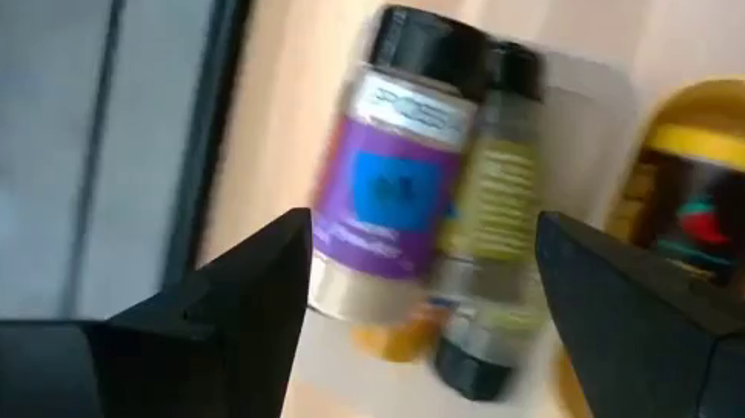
**Question:** With a reach of 4 cm from the fingertips, would the gripper be able to touch the purple label at column 386, row 189 without moving the arm? True or false?
**Answer:** false

**Question:** Which horizontal direction should the yellow-green label at column 493, row 218 be moved so that it is in the centre of the image, not off to one side?
**Answer:** left

